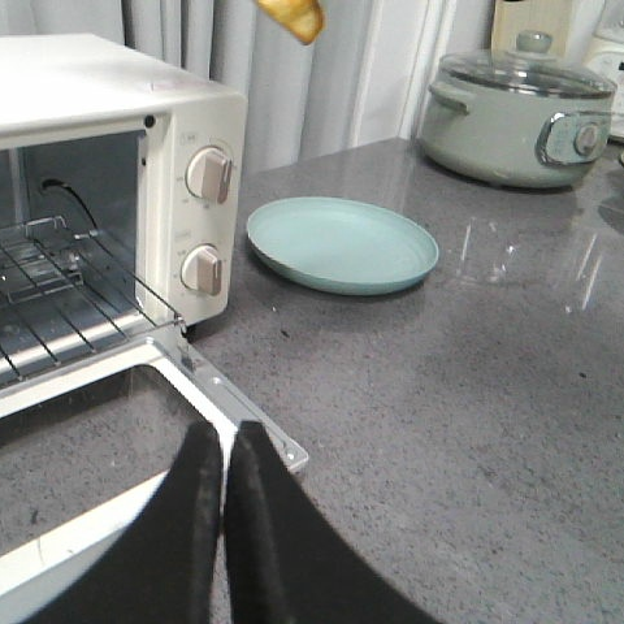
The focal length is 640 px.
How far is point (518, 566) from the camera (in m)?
0.36
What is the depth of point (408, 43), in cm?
100.8
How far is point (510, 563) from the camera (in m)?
0.37
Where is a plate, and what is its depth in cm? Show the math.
Location: (326, 243)
Opposite edges: (247, 230), (436, 262)
Span in pixels = sqrt((436 - 247)^2 + (262 - 230)^2) = 192 px
Physical span ≈ 19.3 cm
Distance from the camera = focal length * physical span / span in pixels = 640 * 19.3 / 192 = 64.3 cm
